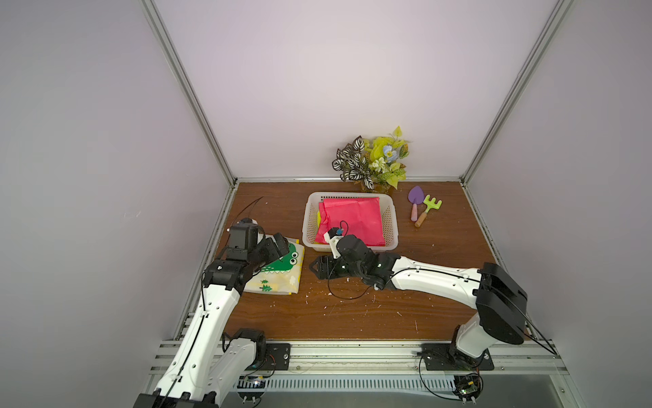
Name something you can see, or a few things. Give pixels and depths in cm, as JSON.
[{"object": "purple toy trowel", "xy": [416, 196], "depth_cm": 115.9}, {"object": "green toy rake", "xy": [430, 203], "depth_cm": 113.4}, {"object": "artificial potted plant", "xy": [377, 164], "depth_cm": 96.0}]
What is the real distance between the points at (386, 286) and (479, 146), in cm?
86.4
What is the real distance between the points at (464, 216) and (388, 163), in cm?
45.7
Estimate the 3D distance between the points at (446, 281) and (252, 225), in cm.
45.0
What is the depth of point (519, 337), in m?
0.427
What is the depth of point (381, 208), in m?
1.026
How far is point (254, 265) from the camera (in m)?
0.610
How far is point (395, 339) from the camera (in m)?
0.786
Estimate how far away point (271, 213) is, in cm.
111.6
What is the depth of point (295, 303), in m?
0.864
